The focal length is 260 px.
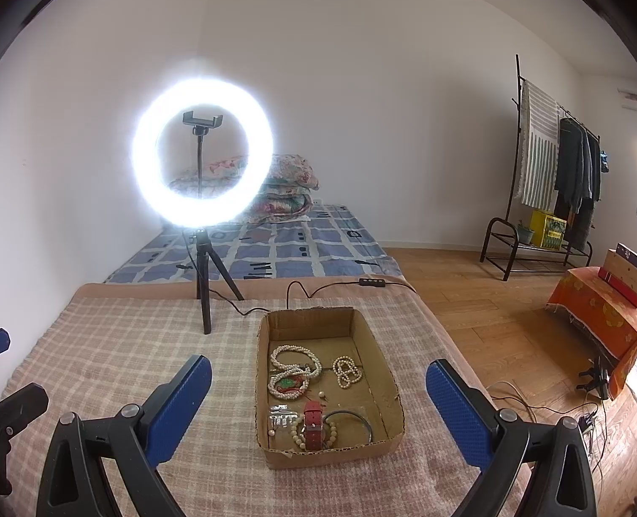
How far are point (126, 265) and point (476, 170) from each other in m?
2.262

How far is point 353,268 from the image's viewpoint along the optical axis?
2.603ft

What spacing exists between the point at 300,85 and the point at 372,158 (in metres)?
0.681

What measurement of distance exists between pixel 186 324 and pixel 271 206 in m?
0.824

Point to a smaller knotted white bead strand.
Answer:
(348, 370)

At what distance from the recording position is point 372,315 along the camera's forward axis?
0.544 m

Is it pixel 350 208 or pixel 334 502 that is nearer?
pixel 334 502

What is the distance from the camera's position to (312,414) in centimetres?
25.2

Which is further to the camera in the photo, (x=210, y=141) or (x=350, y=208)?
(x=350, y=208)

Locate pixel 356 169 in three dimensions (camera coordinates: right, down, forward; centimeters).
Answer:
(24.8, -59.6, 164.8)

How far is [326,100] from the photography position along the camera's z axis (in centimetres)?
145.1

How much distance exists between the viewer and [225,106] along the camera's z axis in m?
0.353

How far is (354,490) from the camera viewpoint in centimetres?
20.8

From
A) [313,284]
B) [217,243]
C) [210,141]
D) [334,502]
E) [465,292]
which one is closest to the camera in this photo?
[334,502]

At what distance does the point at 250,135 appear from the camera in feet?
1.257

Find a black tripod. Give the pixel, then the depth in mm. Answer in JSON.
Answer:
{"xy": [206, 283], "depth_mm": 483}

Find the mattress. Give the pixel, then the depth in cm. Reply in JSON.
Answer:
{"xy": [271, 253], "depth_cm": 89.9}

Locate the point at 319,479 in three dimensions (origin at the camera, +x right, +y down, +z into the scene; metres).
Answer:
(0.002, 0.256, 0.221)

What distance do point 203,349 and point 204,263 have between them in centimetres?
16.7

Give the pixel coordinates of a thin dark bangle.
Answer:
[358,422]

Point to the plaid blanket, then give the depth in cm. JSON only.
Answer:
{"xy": [124, 350], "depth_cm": 38.4}

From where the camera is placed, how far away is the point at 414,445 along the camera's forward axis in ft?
0.848

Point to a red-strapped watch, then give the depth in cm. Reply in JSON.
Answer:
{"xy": [313, 422], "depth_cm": 24.3}
